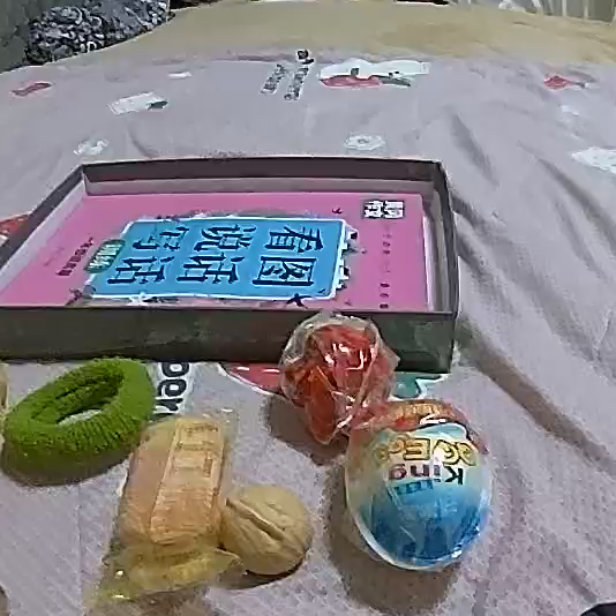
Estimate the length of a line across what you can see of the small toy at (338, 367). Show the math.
Actual size: about 4.9 cm
Opposite edges: (291, 401), (381, 337)
Size in pixels = sqrt((381 - 291)^2 + (401 - 337)^2) = 110 px
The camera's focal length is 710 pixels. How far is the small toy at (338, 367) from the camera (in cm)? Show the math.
Depth = focal length * actual size / size in pixels = 710 * 4.9 / 110 = 31.6 cm
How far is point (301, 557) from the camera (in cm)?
26.3
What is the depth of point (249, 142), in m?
0.64
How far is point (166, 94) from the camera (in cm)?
81.1
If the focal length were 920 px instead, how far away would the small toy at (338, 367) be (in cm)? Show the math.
Depth = focal length * actual size / size in pixels = 920 * 4.9 / 110 = 41.0 cm
